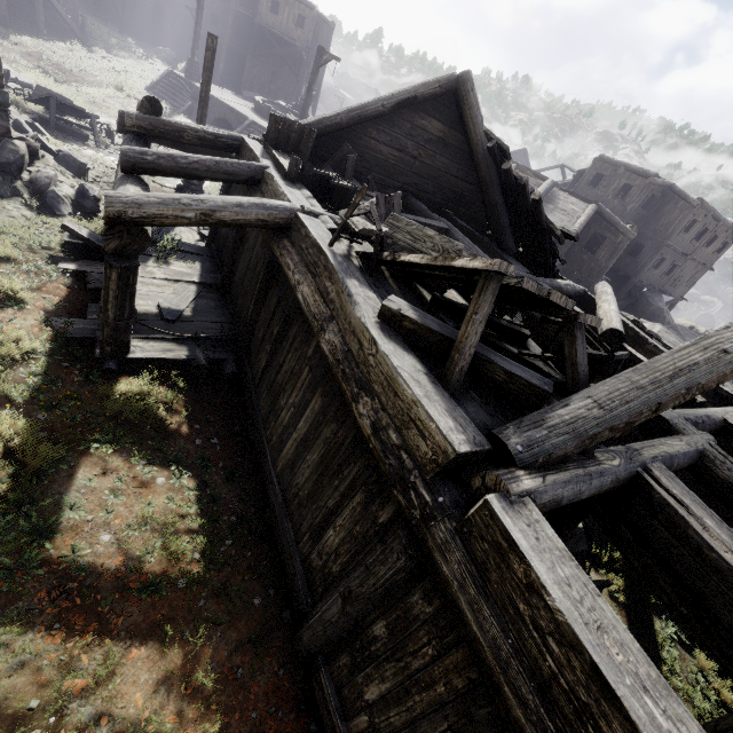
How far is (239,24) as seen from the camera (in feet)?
118

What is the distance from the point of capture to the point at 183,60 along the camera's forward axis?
44312 mm

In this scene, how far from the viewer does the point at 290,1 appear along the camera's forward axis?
32.6 m

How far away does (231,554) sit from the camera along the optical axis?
15.4ft

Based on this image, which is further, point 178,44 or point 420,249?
point 178,44

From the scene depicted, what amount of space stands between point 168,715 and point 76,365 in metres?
4.78

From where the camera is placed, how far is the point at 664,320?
86.1ft

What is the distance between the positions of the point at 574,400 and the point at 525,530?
1271 millimetres

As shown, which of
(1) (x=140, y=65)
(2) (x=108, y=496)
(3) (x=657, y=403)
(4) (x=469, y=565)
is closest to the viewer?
(4) (x=469, y=565)

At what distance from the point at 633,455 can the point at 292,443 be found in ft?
13.0

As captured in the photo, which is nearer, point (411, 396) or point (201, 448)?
point (411, 396)

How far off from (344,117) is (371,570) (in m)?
9.75

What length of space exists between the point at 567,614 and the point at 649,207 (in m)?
32.4

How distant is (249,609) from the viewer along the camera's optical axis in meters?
4.28

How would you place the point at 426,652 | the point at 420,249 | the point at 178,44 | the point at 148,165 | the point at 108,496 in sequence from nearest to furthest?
the point at 426,652 < the point at 108,496 < the point at 420,249 < the point at 148,165 < the point at 178,44

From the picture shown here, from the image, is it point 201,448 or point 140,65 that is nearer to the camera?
point 201,448

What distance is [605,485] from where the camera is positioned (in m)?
3.33

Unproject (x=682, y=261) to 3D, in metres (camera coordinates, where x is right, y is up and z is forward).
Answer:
(23.61, 7.84, 27.42)

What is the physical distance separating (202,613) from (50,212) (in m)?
9.93

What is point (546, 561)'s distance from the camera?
88.3 inches

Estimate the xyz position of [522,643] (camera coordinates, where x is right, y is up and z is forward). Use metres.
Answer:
(0.93, -1.64, 2.18)

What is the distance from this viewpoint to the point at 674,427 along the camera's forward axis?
203 inches

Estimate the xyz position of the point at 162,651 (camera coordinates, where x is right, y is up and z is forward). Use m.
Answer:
(-2.05, -2.86, 3.68)
